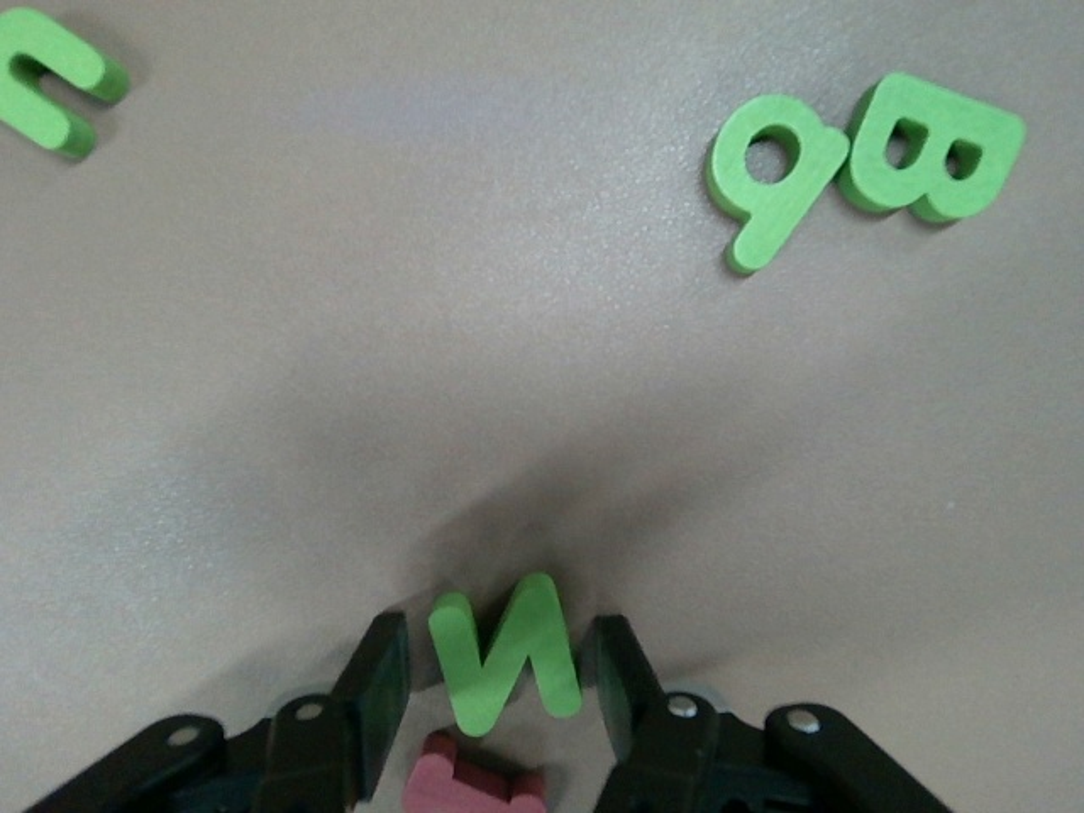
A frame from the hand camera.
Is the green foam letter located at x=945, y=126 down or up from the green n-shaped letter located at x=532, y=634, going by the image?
up
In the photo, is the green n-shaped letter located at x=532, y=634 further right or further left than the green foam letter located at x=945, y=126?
left
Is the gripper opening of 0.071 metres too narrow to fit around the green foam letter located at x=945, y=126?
nope
